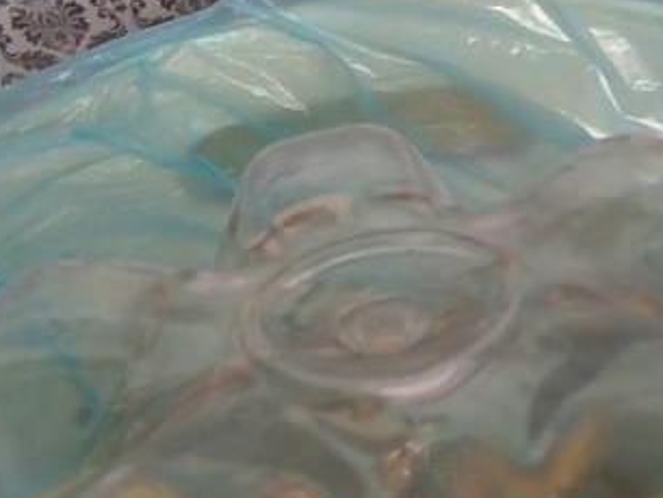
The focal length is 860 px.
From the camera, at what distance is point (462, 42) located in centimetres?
16.8

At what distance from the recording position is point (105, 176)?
19.2 cm

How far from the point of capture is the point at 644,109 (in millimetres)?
158

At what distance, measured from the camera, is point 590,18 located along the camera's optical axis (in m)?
0.158

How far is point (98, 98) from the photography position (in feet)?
0.609

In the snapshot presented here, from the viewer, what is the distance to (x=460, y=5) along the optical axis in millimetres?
166

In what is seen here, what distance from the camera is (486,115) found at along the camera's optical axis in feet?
0.562

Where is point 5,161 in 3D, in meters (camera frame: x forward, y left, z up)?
(0.184, 0.068, 0.018)

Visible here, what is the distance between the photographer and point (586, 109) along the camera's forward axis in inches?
6.37

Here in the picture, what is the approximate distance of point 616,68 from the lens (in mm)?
158
